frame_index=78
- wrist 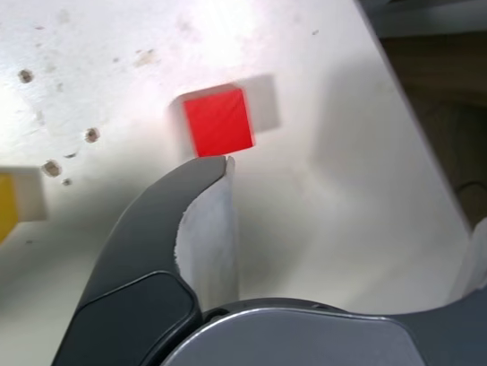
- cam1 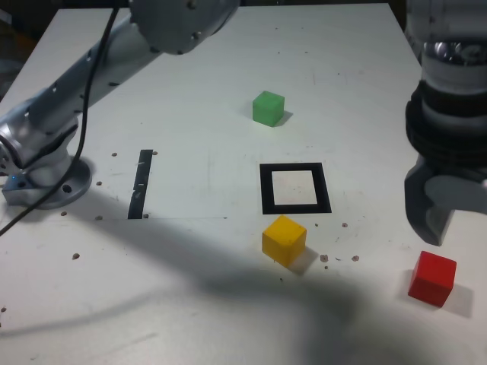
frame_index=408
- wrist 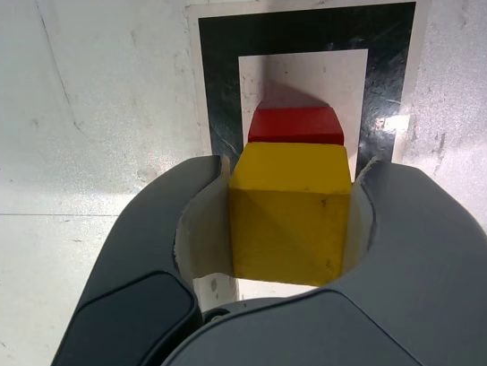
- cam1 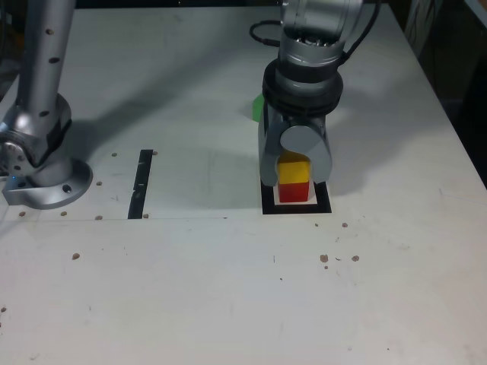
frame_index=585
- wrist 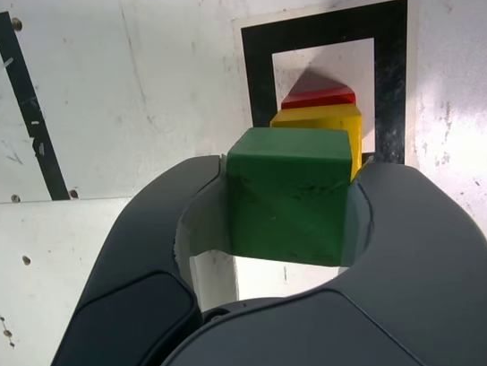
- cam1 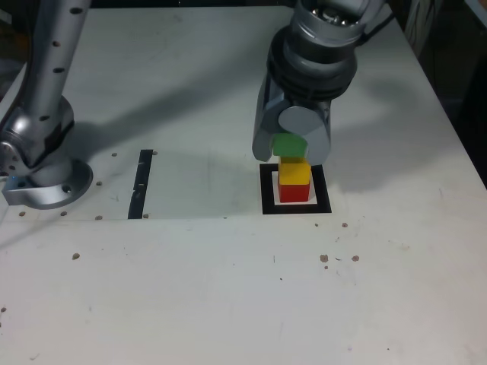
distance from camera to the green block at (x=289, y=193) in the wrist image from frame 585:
10.5 cm
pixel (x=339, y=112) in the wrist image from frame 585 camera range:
16.3 cm
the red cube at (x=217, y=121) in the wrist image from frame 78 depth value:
23.0 cm
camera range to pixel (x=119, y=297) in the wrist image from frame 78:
6.9 cm
